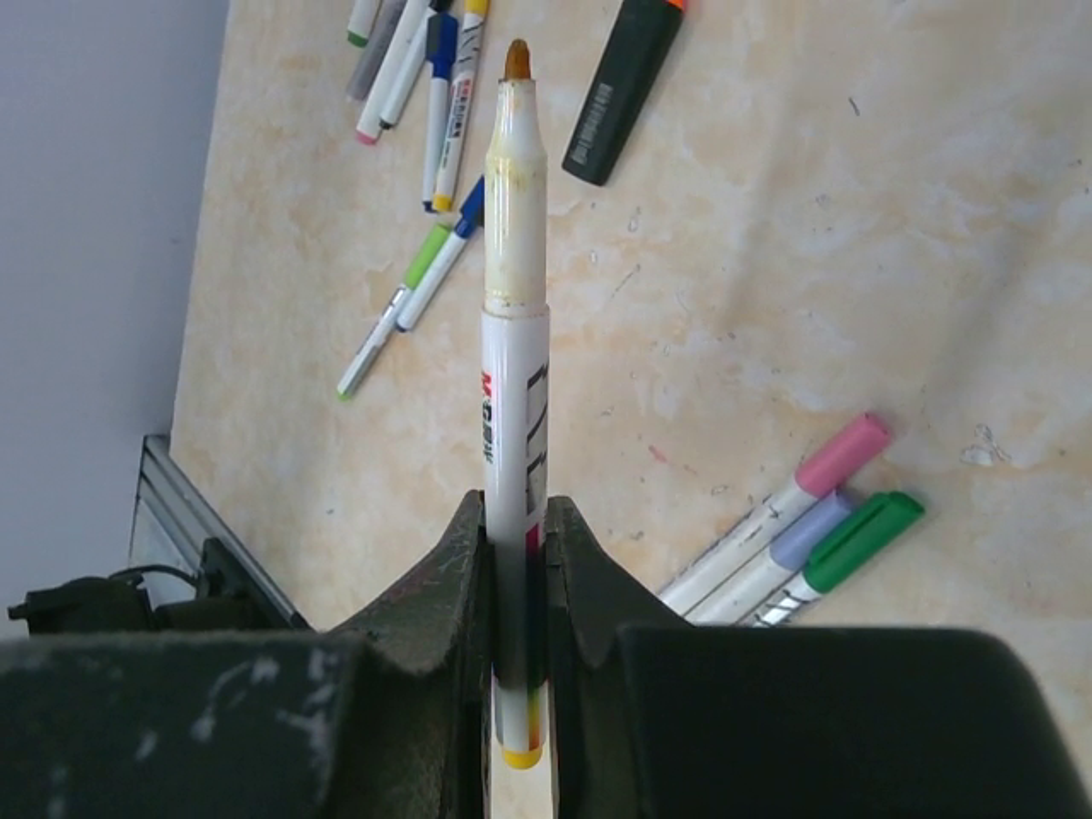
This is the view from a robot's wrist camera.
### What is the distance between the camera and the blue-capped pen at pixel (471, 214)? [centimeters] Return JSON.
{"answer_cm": 33.3}

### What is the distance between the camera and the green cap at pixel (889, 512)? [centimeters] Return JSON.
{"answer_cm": 20.2}

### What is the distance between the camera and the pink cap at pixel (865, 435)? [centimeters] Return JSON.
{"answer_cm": 20.9}

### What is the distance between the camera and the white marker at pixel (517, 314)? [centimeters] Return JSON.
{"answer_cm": 9.0}

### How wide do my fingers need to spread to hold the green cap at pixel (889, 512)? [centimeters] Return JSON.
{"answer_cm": 1.3}

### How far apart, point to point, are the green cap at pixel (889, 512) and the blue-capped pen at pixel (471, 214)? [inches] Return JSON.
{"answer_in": 9.2}

